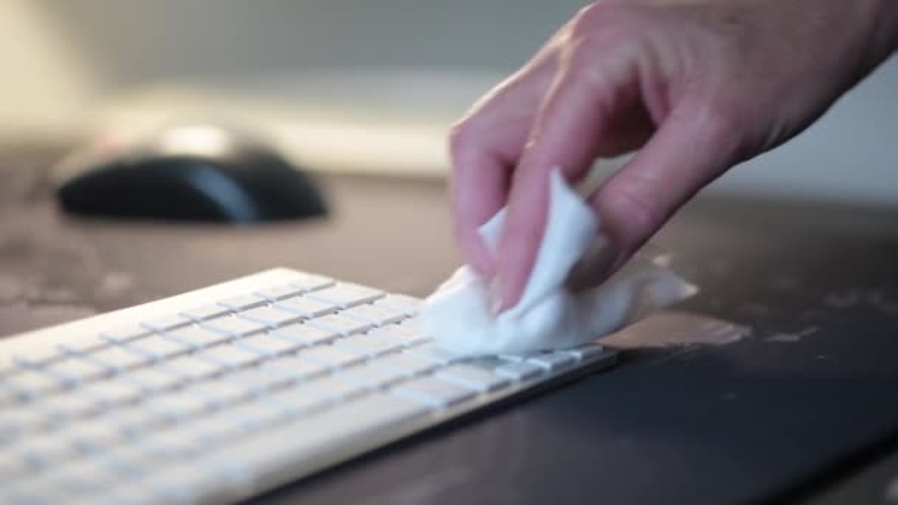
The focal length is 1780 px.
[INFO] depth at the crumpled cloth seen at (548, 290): 509 millimeters
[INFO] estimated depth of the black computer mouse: 780 millimeters
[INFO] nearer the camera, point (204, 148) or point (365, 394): Point (365, 394)
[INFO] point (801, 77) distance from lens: 550 millimeters
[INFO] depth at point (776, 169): 867 millimeters
